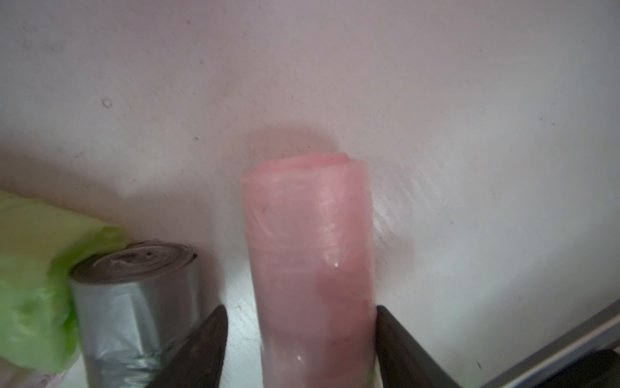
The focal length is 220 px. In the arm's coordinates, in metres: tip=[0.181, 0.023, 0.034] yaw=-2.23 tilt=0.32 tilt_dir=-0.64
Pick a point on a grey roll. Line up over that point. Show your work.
Grey roll: pixel (134, 302)
Where the gripper would land: (300, 317)
Gap right in the picture ~ -0.066 m
Gap up in the picture ~ 0.011 m
Picture right, in the arm's axes = (cos(yaw), sin(yaw)) = (cos(-2.23), sin(-2.23)) = (-0.612, -0.790)
Picture up, in the arm's axes = (-sin(yaw), cos(yaw)) = (0.790, -0.612)
Move = gap right * picture right + gap up * picture up = -0.066 * (-0.612, -0.790) + 0.011 * (0.790, -0.612) = (0.049, 0.045) m
Target = tip + move = (0.181, 0.023) + (0.049, 0.045) = (0.230, 0.068) m
Length of the move = sqrt(0.049**2 + 0.045**2) = 0.067 m
Lined up before moving (within 0.02 m)? 0.067 >= 0.02, so no
